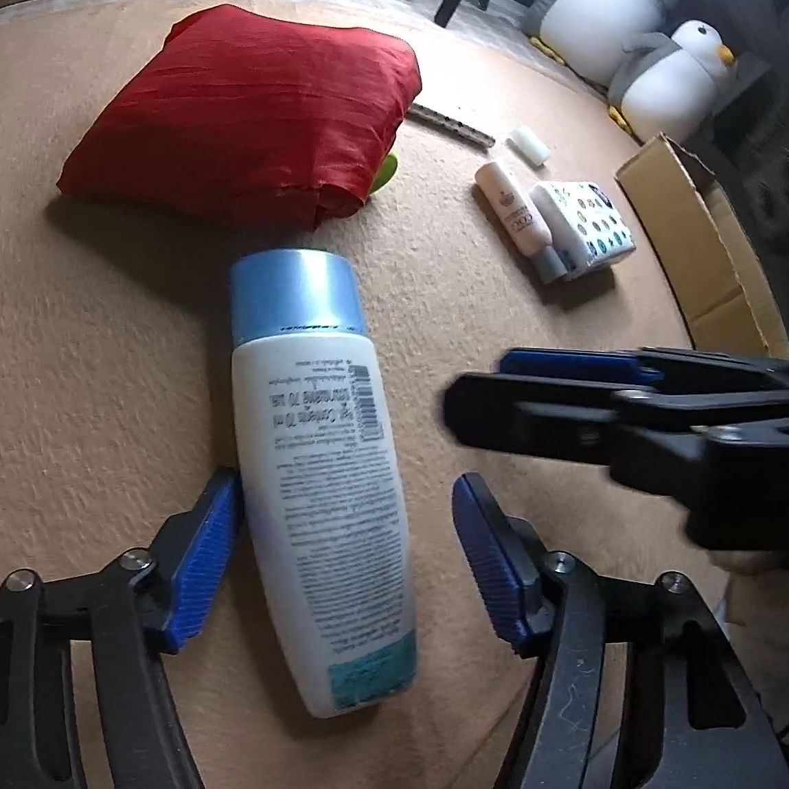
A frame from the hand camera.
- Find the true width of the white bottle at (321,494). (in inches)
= 1.7
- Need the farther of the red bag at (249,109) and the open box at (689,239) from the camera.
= open box
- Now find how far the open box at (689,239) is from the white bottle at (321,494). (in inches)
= 13.2
